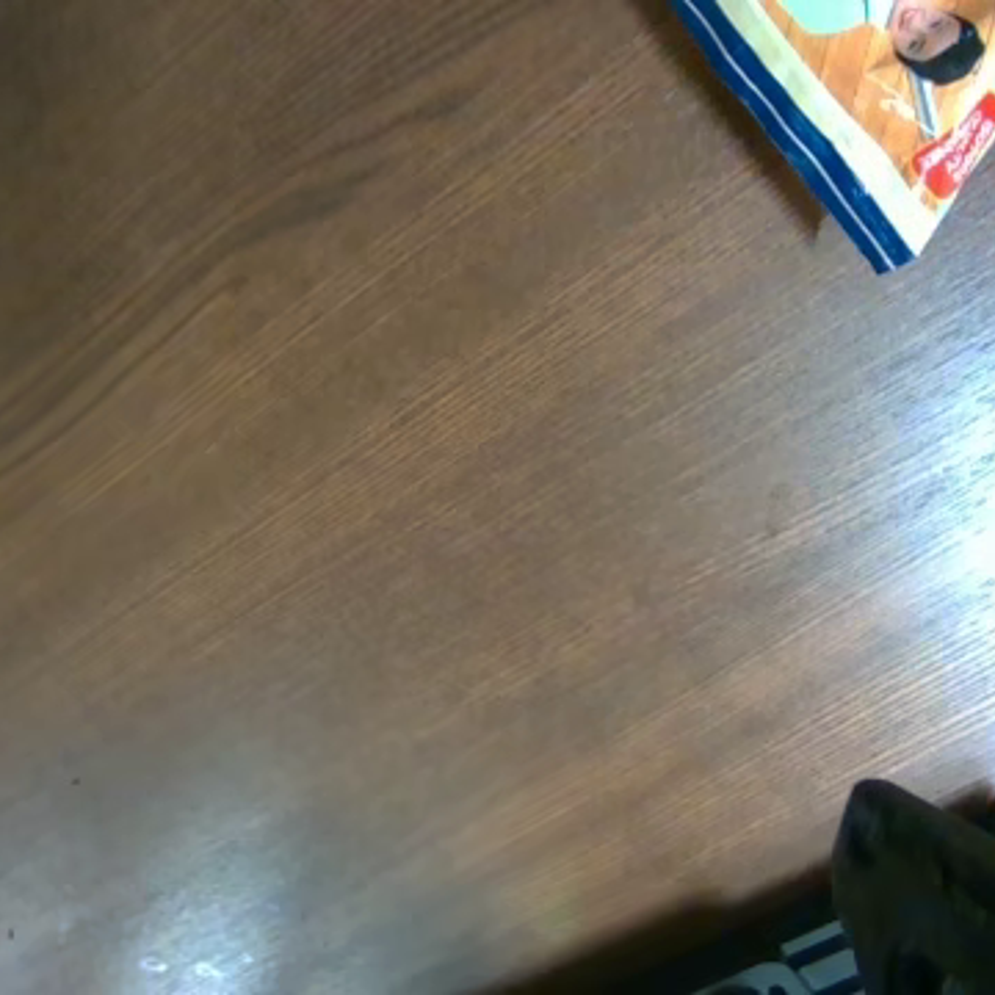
What is the vertical displacement of the packet at (883, 84) from the gripper axis in the end effector's frame?
Options: down 0.072 metres | up 0.072 metres
up 0.072 metres
Along the tool's pointing axis, how far past the tip is the packet at (883, 84)?
Options: 0.366 metres | 0.716 metres | 0.187 metres
0.187 metres
Compared with the jaws, is the packet at (883, 84) on the left or the right?
Options: right | left
right
